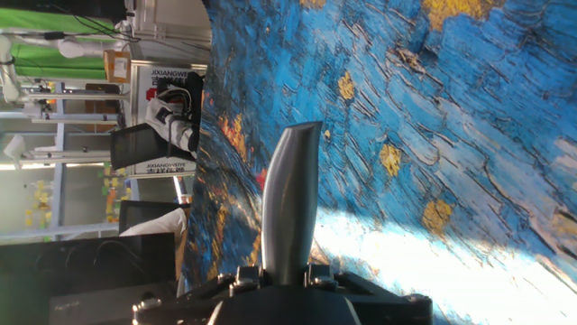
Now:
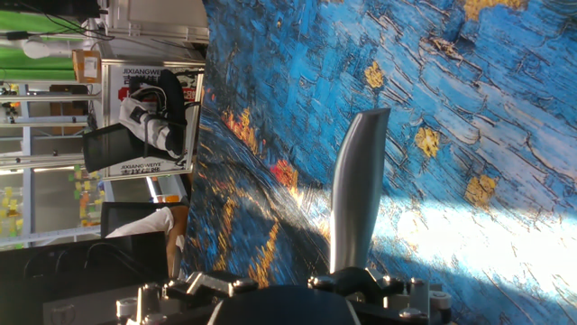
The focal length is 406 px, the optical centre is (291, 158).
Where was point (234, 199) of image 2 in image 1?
[226, 206]
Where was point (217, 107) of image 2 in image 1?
[215, 112]
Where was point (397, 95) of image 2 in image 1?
[365, 108]
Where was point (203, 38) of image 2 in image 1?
hidden
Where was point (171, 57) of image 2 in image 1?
[199, 60]
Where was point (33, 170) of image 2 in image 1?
[65, 165]
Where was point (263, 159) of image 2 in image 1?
[251, 167]
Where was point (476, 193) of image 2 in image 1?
[432, 219]
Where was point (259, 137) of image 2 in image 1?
[248, 144]
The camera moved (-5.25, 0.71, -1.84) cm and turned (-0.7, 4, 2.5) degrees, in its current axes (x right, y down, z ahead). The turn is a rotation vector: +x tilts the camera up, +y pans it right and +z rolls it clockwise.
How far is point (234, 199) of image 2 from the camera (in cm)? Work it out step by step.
Match in image 1: (226, 206)
Lens distortion: small
Without the rotation = (226, 206) rotated by (0.7, -4, -2.5) degrees = (199, 205)
Shift in x = 199 − 234 = -35 px
Pixels from centre = 199 − 291 = -92 px
Depth = (focal length × move right − pixels from centre × move ahead) ÷ shift = (406 × (-5.25) − (-92) × (-1.84)) ÷ (-35) = (-2131.5 − 169.28) ÷ (-35) = -2300.78 ÷ (-35) = 65.7 cm
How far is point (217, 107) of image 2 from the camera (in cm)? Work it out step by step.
Match in image 1: (215, 112)
Lens distortion: small
Without the rotation = (215, 112) rotated by (0.7, -4, -2.5) degrees = (183, 110)
Shift in x = 183 − 217 = -34 px
Pixels from centre = 183 − 291 = -108 px
Depth = (focal length × move right − pixels from centre × move ahead) ÷ shift = (406 × (-5.25) − (-108) × (-1.84)) ÷ (-34) = (-2131.5 − 198.72) ÷ (-34) = -2330.22 ÷ (-34) = 68.5 cm
